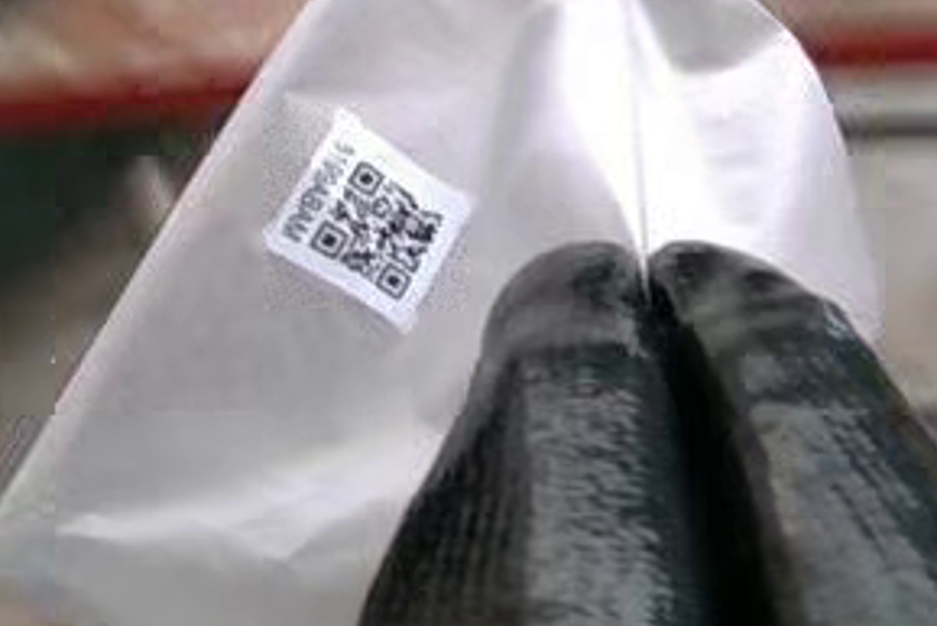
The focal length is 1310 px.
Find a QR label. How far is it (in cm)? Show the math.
Pixel: (371, 218)
Endpoints: (298, 176), (440, 261)
Apparent size = sqrt((440 - 298)^2 + (261 - 176)^2) = 165 px
True size ≈ 1.4 cm
Distance = focal length * true size / apparent size = 1310 * 1.4 / 165 = 11.1 cm
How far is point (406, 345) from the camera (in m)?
0.111
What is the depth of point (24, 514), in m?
0.097
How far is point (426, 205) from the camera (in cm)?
11.6
